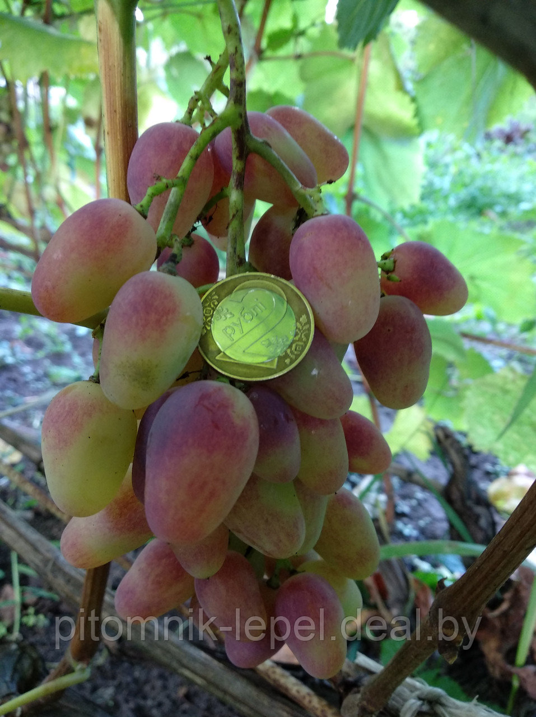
<question>How far is the gold coin at 255,327 away from the ripe grape at 197,460 in centimetres?</question>
<answer>3.1 cm</answer>
<question>Give the 3D distance separating the spot at 124,221 and the green stem at 181,179. I need it in centimetres.</question>
<answer>1.6 cm</answer>
<question>does the camera sit more than 9.6 cm from the gold coin at 255,327
(Y/N)</question>
<answer>Y</answer>
